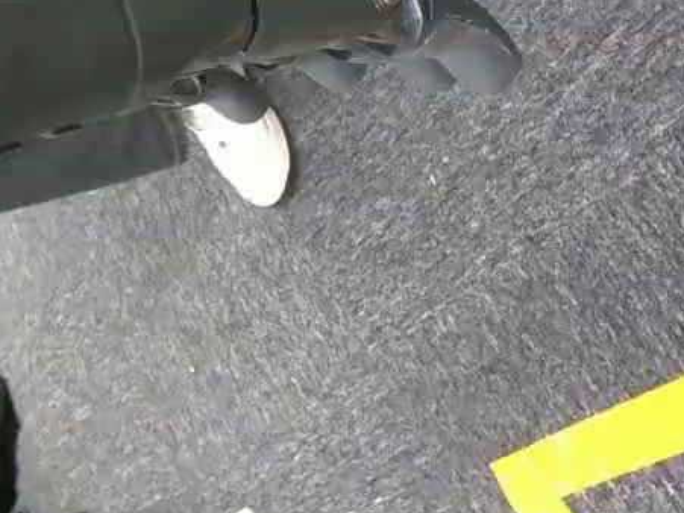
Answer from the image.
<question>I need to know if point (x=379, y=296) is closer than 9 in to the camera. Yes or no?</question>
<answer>No</answer>
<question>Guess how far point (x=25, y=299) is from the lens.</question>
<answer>About 730 mm</answer>
